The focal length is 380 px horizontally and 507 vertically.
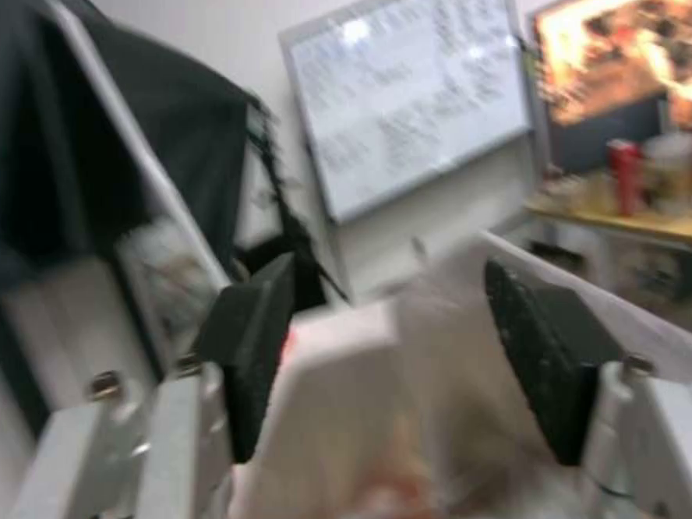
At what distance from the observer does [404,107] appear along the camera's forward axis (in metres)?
2.32

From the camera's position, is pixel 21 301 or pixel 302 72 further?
pixel 302 72

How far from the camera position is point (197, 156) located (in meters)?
1.11

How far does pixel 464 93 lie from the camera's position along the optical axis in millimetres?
2365

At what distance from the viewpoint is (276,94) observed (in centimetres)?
231.8

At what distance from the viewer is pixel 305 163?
240.3cm

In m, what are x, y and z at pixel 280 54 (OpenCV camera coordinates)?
(-0.390, -0.926, 2.288)

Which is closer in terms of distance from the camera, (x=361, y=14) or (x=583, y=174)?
(x=583, y=174)

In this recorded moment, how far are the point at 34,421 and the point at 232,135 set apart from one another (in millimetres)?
730

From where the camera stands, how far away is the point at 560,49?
1013 millimetres

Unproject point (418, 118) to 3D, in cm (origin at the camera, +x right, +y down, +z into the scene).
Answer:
(44.9, -65.5, 234.0)

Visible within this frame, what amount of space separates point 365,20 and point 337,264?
1138 millimetres

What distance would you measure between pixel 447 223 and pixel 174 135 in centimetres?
203.1

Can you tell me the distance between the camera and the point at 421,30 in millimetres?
2264

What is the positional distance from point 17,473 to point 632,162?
1.48 m

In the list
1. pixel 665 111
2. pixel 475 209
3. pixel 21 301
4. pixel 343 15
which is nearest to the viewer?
pixel 21 301

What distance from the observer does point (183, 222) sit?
1.04m

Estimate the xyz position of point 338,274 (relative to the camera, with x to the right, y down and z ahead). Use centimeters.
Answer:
(-4.9, 7.8, 255.5)

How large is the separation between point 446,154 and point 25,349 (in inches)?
86.64

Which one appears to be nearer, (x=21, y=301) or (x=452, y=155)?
(x=21, y=301)

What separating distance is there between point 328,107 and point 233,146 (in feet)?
3.89

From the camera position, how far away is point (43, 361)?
30.66 inches

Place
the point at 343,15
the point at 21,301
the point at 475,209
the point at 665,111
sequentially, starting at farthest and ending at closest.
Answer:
the point at 475,209 → the point at 343,15 → the point at 665,111 → the point at 21,301
